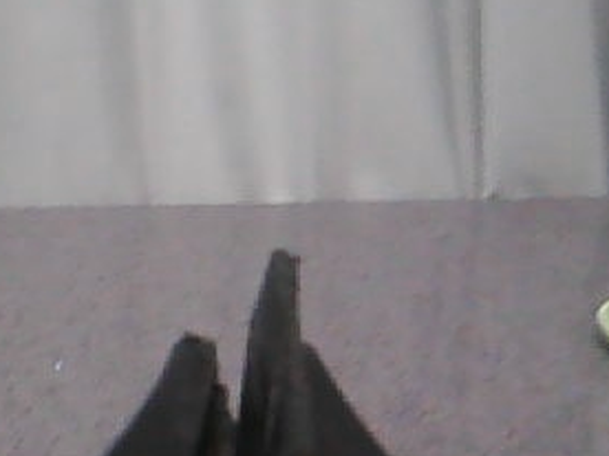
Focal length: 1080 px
**what is distance of the spot at (5, 223) to the camera
Report lengths in millimetres. Number only.**
798

**Does the spot at (259, 89) or the spot at (144, 371) sit farther from the camera?**
spot at (259, 89)

**Give me the range from the camera to the spot at (294, 31). Report lengths in millimetres. Number only.**
808

**Please tell me the depth of the spot at (287, 64) as seen from the camera. Report lengths in millimetres. Number only.**
817

